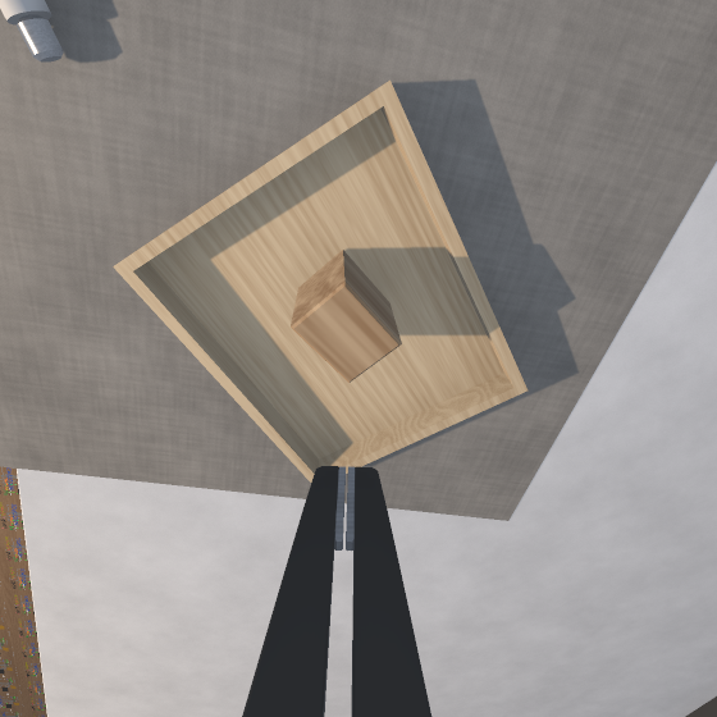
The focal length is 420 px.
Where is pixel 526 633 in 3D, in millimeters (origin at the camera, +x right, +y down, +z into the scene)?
(182, 296, 452)

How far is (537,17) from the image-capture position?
18.4 cm

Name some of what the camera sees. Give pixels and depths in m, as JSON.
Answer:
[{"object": "block", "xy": [345, 318], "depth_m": 0.191}, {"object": "tray", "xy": [292, 240], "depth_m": 0.225}]

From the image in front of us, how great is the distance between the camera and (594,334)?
0.877ft

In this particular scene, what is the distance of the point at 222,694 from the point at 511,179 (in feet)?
1.98

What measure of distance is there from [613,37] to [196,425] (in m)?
0.31

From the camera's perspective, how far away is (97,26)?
7.03 inches

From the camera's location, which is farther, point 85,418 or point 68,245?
point 85,418

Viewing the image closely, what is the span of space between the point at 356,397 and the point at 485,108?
0.18m

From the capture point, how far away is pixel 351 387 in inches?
10.82

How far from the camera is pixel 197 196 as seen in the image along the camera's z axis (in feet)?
0.70

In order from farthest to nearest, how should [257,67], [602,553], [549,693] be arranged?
[549,693]
[602,553]
[257,67]

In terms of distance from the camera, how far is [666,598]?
0.43m

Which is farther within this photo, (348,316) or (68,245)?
(68,245)

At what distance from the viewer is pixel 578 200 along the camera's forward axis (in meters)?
0.23

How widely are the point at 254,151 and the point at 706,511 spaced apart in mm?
451

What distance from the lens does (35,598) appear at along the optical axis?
37.9cm

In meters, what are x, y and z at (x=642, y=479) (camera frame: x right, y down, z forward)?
(0.229, 0.098, 0.338)
